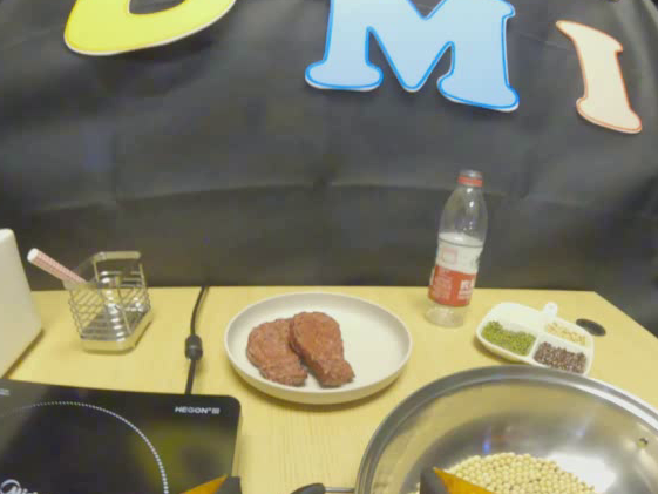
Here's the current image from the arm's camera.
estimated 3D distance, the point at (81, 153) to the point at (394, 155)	51.3 cm
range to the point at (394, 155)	60.3 cm
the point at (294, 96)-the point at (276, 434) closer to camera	the point at (276, 434)
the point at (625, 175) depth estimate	63.2 cm
